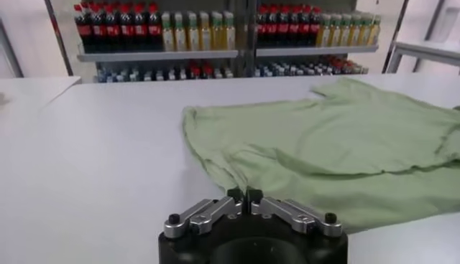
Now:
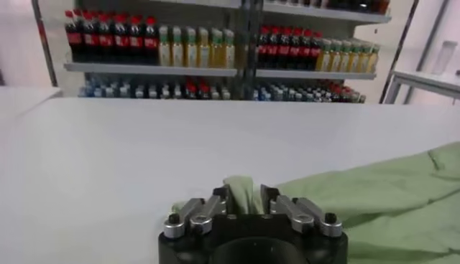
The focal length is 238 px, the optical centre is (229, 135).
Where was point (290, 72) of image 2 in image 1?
[290, 50]
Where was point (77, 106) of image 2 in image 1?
[96, 90]
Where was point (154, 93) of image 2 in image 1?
[161, 78]
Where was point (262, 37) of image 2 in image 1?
[261, 17]
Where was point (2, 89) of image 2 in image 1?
[34, 80]
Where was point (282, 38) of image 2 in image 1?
[280, 16]
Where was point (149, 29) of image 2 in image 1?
[152, 16]
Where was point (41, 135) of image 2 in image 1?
[72, 113]
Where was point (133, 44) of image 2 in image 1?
[138, 32]
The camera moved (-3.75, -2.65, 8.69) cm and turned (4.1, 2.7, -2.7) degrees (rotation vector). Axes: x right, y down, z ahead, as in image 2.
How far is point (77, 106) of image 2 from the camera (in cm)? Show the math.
In image 1: (96, 90)
Lens distortion: small
With the camera's turn undone = (96, 90) rotated by (-4.1, -2.7, 2.7) degrees = (85, 100)
Shift in x = 85 - 77 = 8 px, too small to triangulate
Depth by eye: about 47.9 cm
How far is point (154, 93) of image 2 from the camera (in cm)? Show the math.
In image 1: (161, 78)
Lens distortion: small
With the camera's turn undone = (161, 78) rotated by (-4.1, -2.7, 2.7) degrees = (152, 92)
Shift in x = 152 - 154 = -2 px, too small to triangulate
Depth by eye: about 135.6 cm
